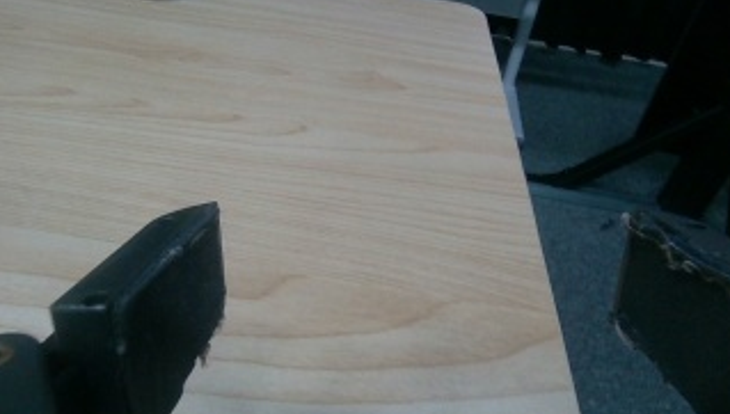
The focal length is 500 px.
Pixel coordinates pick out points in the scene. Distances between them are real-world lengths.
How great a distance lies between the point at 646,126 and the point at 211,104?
54.31 inches

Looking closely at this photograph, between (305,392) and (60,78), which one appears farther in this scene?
(60,78)

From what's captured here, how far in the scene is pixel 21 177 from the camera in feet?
0.635

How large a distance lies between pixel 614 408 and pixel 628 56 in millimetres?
1484

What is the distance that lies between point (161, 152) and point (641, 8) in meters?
1.990

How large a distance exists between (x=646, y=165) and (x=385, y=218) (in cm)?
149.5

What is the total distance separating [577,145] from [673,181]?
0.282 m

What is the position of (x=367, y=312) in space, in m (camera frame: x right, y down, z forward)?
(0.001, 0.034, 0.161)

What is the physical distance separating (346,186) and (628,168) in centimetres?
143.9

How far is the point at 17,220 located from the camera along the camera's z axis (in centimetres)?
17.6

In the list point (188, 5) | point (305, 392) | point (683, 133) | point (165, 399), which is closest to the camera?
point (165, 399)

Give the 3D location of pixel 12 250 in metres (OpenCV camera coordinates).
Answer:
(-0.117, 0.014, 0.165)

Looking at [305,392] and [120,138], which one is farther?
[120,138]

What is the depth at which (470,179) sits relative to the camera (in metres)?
0.228

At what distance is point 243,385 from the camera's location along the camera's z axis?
0.448 feet

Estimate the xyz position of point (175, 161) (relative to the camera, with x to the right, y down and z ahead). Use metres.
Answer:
(-0.081, -0.019, 0.212)

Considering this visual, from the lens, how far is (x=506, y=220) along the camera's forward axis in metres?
0.207

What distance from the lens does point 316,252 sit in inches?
7.09

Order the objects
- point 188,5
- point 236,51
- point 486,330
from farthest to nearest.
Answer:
point 188,5
point 236,51
point 486,330

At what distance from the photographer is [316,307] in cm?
16.0

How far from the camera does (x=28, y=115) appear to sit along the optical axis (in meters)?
0.227

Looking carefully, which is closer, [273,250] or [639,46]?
[273,250]

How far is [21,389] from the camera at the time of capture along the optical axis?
55 mm
